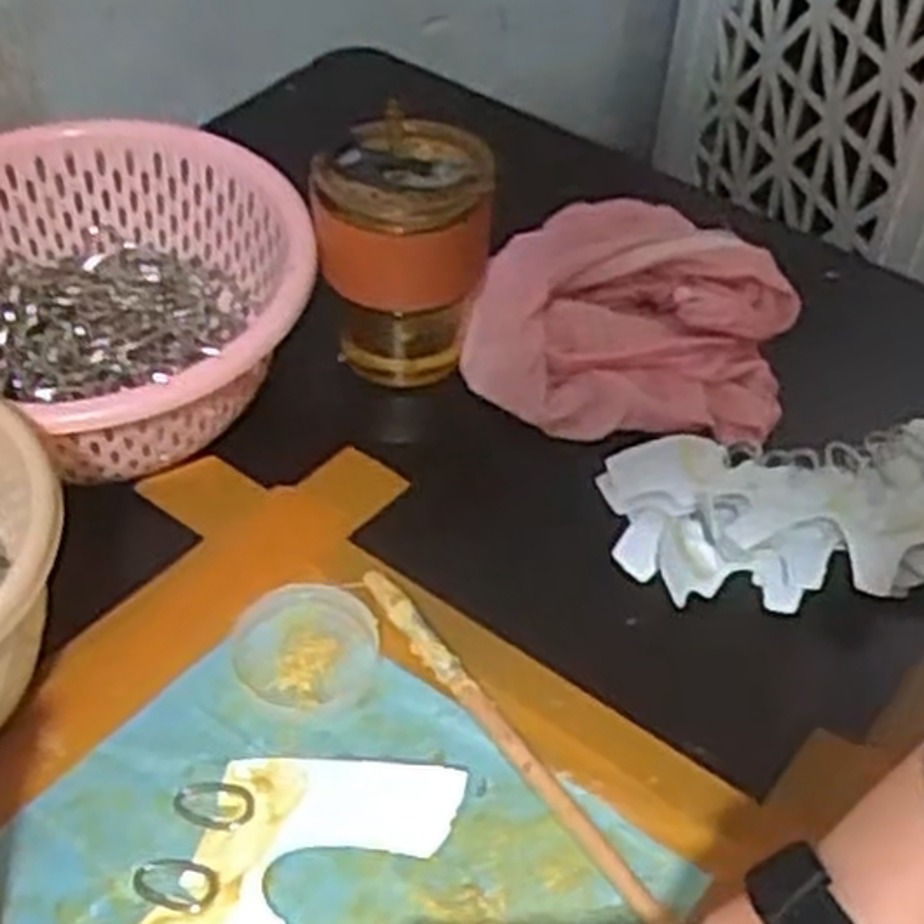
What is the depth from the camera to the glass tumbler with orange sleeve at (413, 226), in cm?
63.7
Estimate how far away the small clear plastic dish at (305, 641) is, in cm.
55.2
